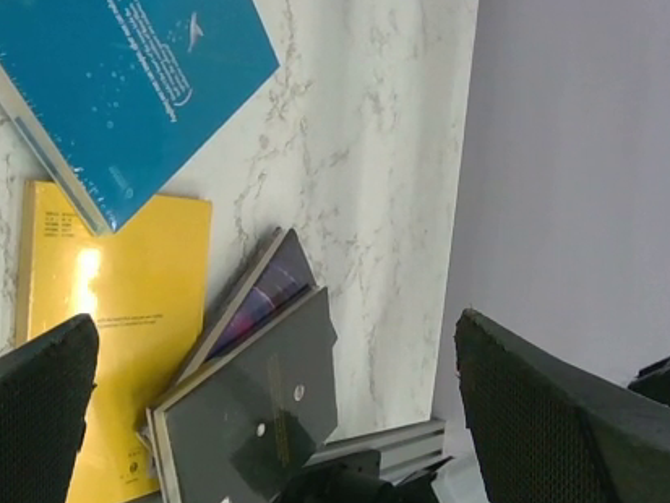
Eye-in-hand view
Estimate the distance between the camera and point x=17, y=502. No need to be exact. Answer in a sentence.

In this image, the depth of point x=17, y=502 is roughly 10 centimetres.

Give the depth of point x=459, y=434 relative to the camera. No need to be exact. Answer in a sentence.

The camera sees point x=459, y=434 at a depth of 93 centimetres.

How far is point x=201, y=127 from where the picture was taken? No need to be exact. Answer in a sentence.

The depth at point x=201, y=127 is 43 centimetres.

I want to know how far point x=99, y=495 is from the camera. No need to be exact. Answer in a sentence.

The z-distance from the camera to point x=99, y=495 is 41 centimetres.

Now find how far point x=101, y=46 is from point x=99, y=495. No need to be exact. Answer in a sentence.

Going straight from point x=99, y=495 to point x=101, y=46 covers 29 centimetres.

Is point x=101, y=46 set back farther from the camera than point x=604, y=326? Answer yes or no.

no

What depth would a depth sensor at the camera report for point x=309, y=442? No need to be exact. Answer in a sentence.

The camera is separated from point x=309, y=442 by 57 centimetres.

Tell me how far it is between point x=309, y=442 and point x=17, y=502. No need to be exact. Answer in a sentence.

Measured point to point, point x=309, y=442 and point x=17, y=502 are 49 centimetres apart.

